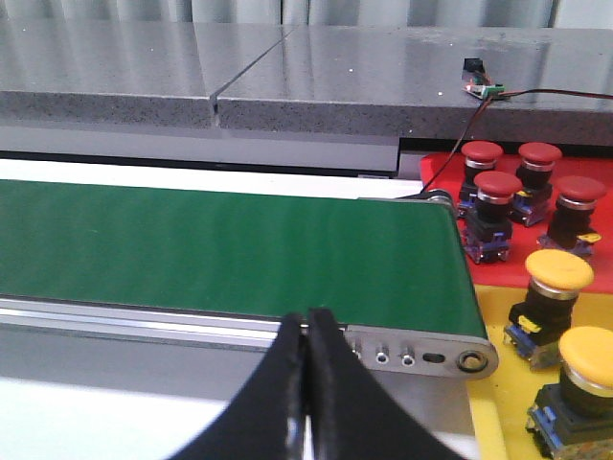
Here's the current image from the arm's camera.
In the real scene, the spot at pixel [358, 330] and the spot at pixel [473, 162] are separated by two hundred sixty-eight millimetres, point to point.
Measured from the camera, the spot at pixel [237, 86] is six hundred one millimetres away.
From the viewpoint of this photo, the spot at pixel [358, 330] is two hundred fifty-seven millimetres away.
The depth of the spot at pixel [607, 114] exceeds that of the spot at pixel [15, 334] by one hundred forty-five millimetres.
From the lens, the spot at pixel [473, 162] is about four hundred fifty-eight millimetres away.
